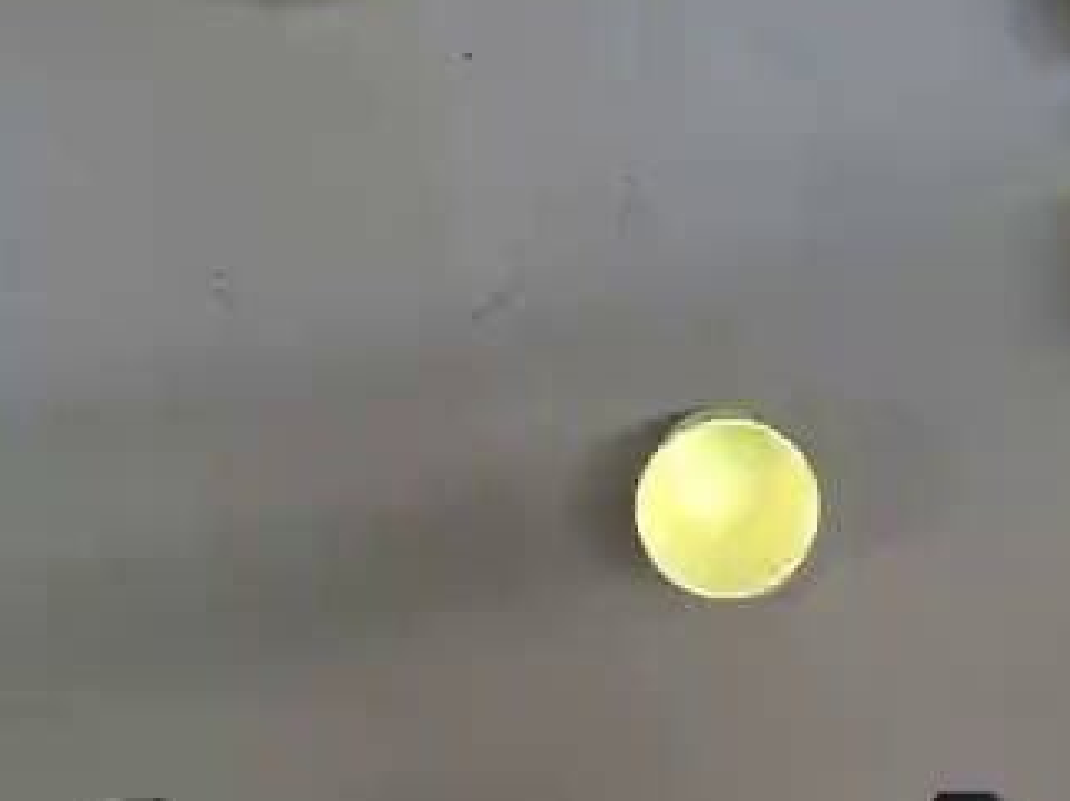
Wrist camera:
**The yellow cup width? I need it in centimeters. A rough figure will do.**
8

**Depth estimate for the yellow cup, please. I need it in centimeters. A rough figure will do.**
54

